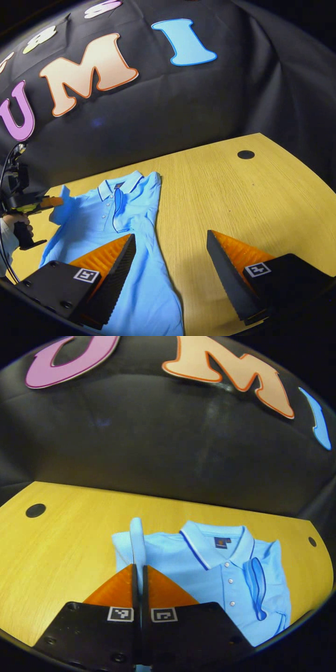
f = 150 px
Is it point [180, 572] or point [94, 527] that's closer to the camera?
Point [180, 572]
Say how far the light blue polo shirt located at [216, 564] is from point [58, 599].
24.7 centimetres
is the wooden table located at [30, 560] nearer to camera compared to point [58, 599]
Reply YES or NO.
NO
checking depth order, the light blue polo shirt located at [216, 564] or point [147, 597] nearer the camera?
Point [147, 597]
